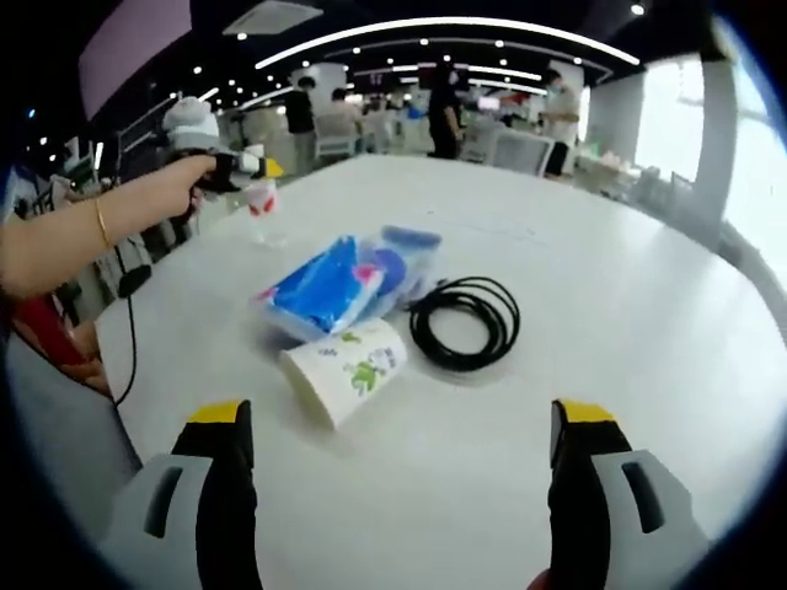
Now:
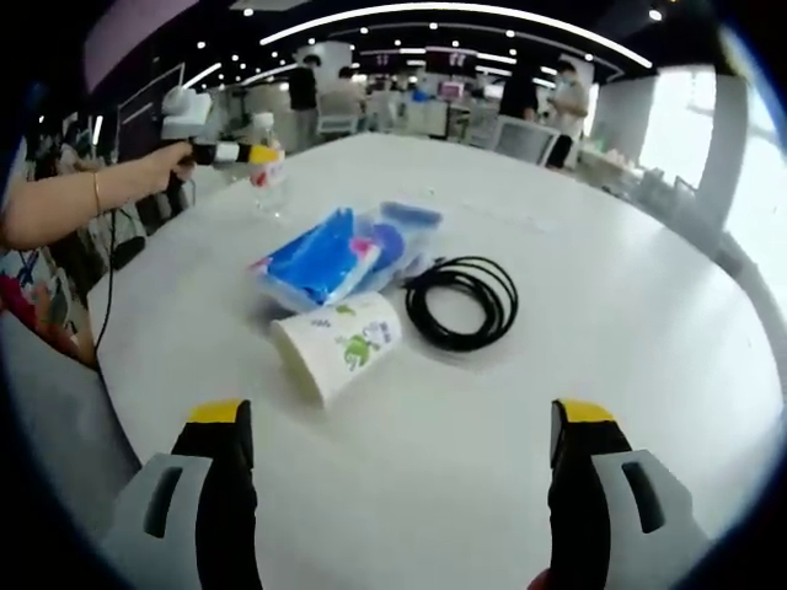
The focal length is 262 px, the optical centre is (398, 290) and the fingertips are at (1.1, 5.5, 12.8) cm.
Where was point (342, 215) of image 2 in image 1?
[344, 243]
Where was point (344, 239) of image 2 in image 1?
[348, 266]
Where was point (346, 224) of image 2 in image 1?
[348, 251]
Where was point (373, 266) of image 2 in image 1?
[376, 291]
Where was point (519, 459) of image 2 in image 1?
[525, 470]
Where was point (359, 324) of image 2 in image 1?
[365, 351]
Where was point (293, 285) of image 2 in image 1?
[300, 315]
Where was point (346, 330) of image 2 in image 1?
[352, 357]
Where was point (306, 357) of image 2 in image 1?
[316, 385]
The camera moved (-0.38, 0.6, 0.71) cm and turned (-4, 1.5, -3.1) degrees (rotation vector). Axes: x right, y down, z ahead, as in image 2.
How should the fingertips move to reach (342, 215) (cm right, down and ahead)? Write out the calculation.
Same point in image 1: (344, 243)
Lens distortion: small
Without the rotation = (344, 243) rotated by (4, -1.5, 3.1) degrees = (339, 220)
Parallax in y = 220 - 215 = 5 px, too small to triangulate
Depth by eye ~ 26.7 cm
Right of the camera ~ -6.0 cm
Down from the camera ~ -8.0 cm
Offset = (right, down, depth) - fingertips = (-6.0, -8.0, 26.7) - (1.1, 5.5, 12.8) = (-7.1, -13.5, 13.9) cm
Between the fingers? no
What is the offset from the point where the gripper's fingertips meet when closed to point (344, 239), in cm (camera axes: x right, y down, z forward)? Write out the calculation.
Same point in image 1: (348, 266)
Lens distortion: small
Without the rotation = (348, 266) rotated by (4, -1.5, 3.1) degrees = (342, 244)
Parallax in y = 244 - 239 = 5 px, too small to triangulate
Depth by eye ~ 28.1 cm
Right of the camera ~ -5.9 cm
Down from the camera ~ -5.7 cm
Offset = (right, down, depth) - fingertips = (-5.9, -5.7, 28.1) - (1.1, 5.5, 12.8) = (-7.0, -11.2, 15.3) cm
Between the fingers? no
